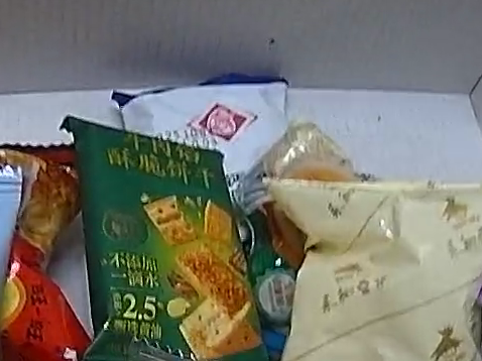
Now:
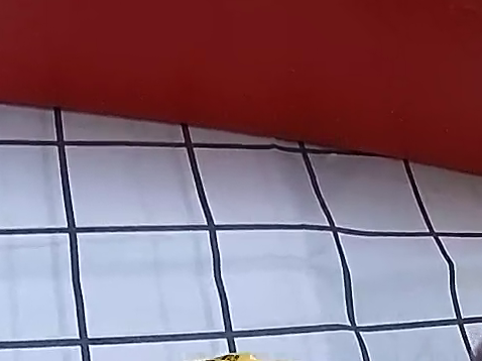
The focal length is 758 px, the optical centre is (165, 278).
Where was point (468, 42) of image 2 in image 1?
out of view
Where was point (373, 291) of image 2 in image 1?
out of view
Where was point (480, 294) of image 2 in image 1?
out of view
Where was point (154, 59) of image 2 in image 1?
out of view
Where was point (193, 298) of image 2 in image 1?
out of view
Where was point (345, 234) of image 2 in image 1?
out of view
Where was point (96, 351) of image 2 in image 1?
out of view
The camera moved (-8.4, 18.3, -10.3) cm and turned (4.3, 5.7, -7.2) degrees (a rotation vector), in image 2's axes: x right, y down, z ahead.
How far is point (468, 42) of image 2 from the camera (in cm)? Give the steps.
Same point in image 1: out of view, so can't triangulate
Estimated depth ~ 23.4 cm
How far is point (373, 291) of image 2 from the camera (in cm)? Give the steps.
Same point in image 1: out of view, so can't triangulate
Estimated depth ~ 27.0 cm
